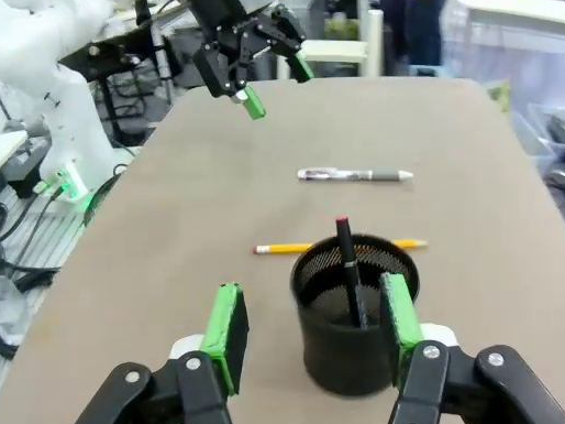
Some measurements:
1. The surface at (35, 417) — depth?
About 0.276 m.
2. Compute the depth of the surface at (324, 333) in camera coordinates.
About 0.228 m.
3. Need to know the nearer one: the surface at (452, 95) or the surface at (226, 271).
The surface at (226, 271).
4. Camera-to-surface at (167, 280) range?
About 0.393 m.
5. depth of the surface at (226, 31)
About 0.404 m.
6. How far is the surface at (324, 333) to the surface at (35, 417)?
About 0.280 m.
